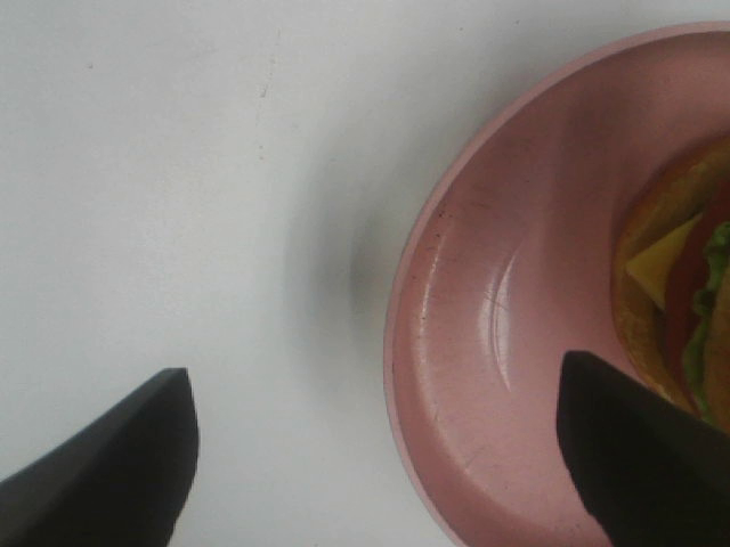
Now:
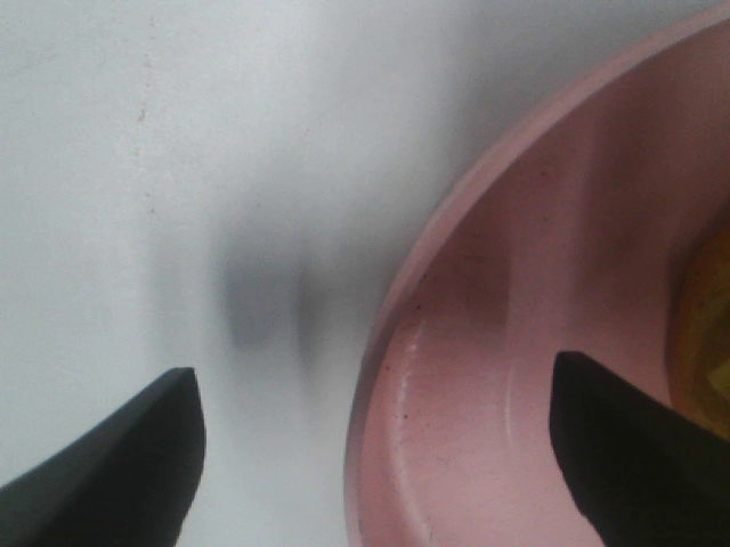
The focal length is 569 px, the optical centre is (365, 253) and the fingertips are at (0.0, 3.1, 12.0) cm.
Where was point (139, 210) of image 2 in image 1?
[254, 157]
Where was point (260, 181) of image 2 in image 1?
[336, 144]
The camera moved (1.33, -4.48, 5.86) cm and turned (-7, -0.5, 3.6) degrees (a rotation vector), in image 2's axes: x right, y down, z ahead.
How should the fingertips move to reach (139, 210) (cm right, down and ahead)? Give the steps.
Match in image 1: (254, 157)
Lens distortion: small
With the camera's turn undone = (254, 157) rotated by (7, 0.5, -3.6) degrees = (248, 91)
Disparity in y = 91 − 210 = -119 px
Pixels from centre = 91 − 253 = -162 px
Depth = (focal length × move down − pixels from centre × move ahead) / disparity = (569 × (-4.48) − (-162) × 5.86) / (-119) = (-2549.12 − (-949.32)) / (-119) = -1599.8 / (-119) = 13.4 cm
Right of the camera = (x − centre x) × depth / focal length = (139 − 365) × 13.4 / 569 = -5.3 cm
Down from the camera = (y − centre y) × depth / focal length = (210 − 253) × 13.4 / 569 = -1.0 cm
From the fingertips = (right, down, depth) − fingertips = (-5.3, -1.0, 13.4) − (0.0, 3.1, 12.0) = (-5.3, -4.1, 1.4) cm
Would closing now pinch that exact spot? no
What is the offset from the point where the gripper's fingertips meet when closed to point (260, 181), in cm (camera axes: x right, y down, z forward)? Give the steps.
Match in image 1: (336, 144)
Lens distortion: small
With the camera's turn undone = (336, 144) rotated by (7, 0.5, -3.6) degrees = (331, 72)
Disparity in y = 72 − 181 = -109 px
Pixels from centre = 72 − 253 = -181 px
Depth = (focal length × move down − pixels from centre × move ahead) / disparity = (569 × (-4.48) − (-181) × 5.86) / (-109) = (-2549.12 − (-1060.66)) / (-109) = -1488.46 / (-109) = 13.7 cm
Right of the camera = (x − centre x) × depth / focal length = (260 − 365) × 13.7 / 569 = -2.5 cm
Down from the camera = (y − centre y) × depth / focal length = (181 − 253) × 13.7 / 569 = -1.7 cm
From the fingertips = (right, down, depth) − fingertips = (-2.5, -1.7, 13.7) − (0.0, 3.1, 12.0) = (-2.5, -4.8, 1.7) cm
Would closing now pinch that exact spot? no
